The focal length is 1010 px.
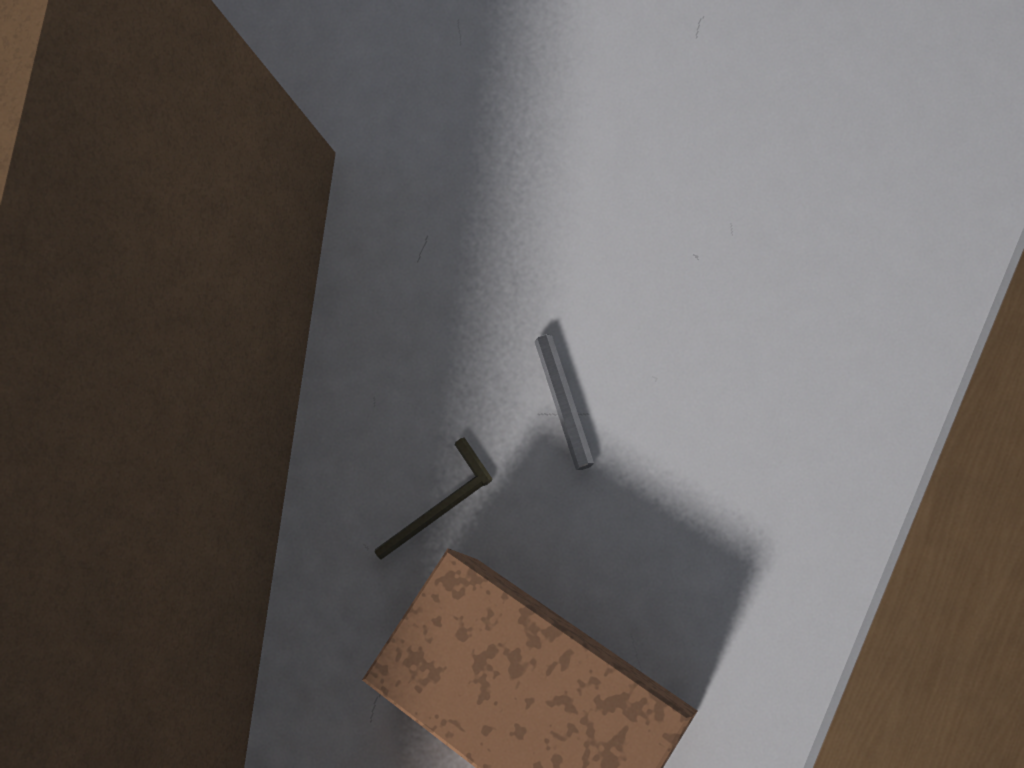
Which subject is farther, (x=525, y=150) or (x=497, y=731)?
(x=525, y=150)

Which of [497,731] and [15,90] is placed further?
[497,731]

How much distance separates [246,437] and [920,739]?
0.936 meters

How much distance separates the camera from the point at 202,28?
0.227 metres

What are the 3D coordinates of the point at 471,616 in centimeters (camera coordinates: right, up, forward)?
(-0.9, -5.2, 22.6)

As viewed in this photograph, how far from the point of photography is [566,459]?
25.9 centimetres

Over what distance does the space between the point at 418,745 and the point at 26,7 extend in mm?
182

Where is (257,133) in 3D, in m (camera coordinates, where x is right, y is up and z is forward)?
(-0.064, 0.063, 0.253)

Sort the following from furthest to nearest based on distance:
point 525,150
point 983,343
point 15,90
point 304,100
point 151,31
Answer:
point 304,100 → point 525,150 → point 983,343 → point 151,31 → point 15,90

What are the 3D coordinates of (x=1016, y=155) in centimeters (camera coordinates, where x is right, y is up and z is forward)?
(12.7, 5.7, 25.4)

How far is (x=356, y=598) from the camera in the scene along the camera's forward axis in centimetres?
26.2

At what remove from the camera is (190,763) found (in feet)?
0.762

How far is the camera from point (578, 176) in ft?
0.917

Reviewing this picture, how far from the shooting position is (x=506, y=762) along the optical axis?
0.708ft

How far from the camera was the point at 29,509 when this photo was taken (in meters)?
0.178

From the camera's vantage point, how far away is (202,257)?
0.230 m

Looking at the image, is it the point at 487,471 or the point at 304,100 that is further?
the point at 304,100

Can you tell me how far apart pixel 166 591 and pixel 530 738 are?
0.085m

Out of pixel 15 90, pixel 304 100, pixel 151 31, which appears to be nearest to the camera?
pixel 15 90

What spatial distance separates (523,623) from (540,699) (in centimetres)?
1.6

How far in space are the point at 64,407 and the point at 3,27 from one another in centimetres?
6.8

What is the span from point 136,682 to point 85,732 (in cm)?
1.7

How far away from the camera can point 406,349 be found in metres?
0.277
